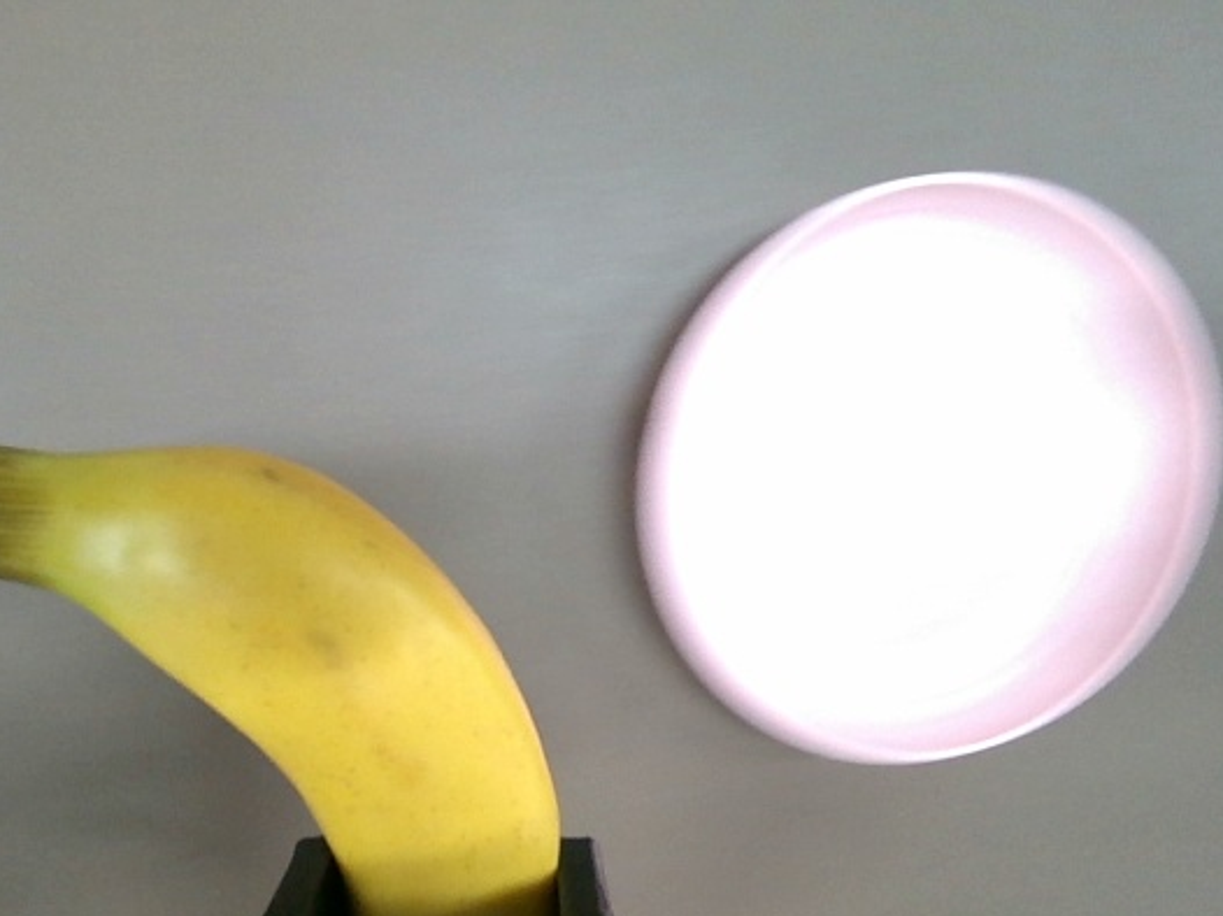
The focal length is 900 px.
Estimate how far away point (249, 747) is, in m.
0.32
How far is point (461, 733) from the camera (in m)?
0.13
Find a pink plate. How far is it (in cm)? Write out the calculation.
Location: (928, 482)
Edge pixels: (930, 177), (930, 759)
Apparent span = 759 - 177 = 582 px
Real span: about 20.3 cm
Distance = focal length * real span / apparent span = 900 * 20.3 / 582 = 31.4 cm
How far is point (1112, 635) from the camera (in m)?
0.33
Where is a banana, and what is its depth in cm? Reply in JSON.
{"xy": [240, 568], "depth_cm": 11.9}
